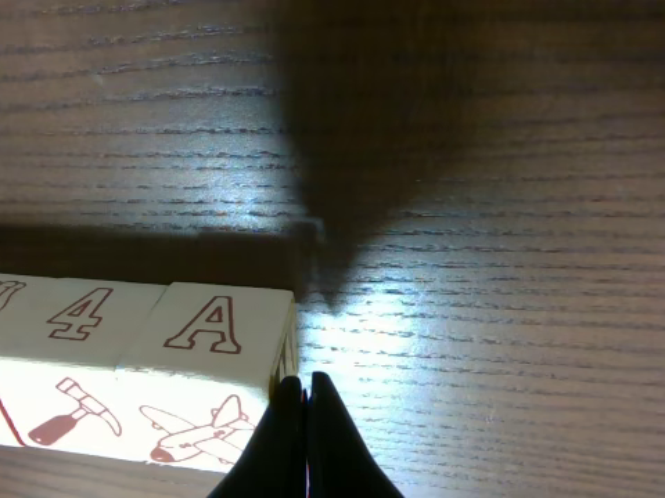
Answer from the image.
1. How far does the surface at <162, 439> sit from the surface at <25, 42> (inches)?
It comes to 3.3 in.
2. From where this photo was taken, how far away is the surface at <107, 76> (inches)?
Roughly 3.3 in.
3. Checking: how far is the surface at <456, 289> from my camera right now (inches)?
It's about 4.0 in away.
4. depth from camera for the surface at <25, 42>
Use inches.
Close to 3.2 in.
5. Give the depth of the surface at <162, 439> relative to the camera. Use inches.
3.6 in or so.
6. depth from camera for the surface at <6, 36>
Use inches.
3.2 in.
7. Between the surface at <495, 192> and the surface at <456, 289>, how far is it (inches)?
~0.9 in
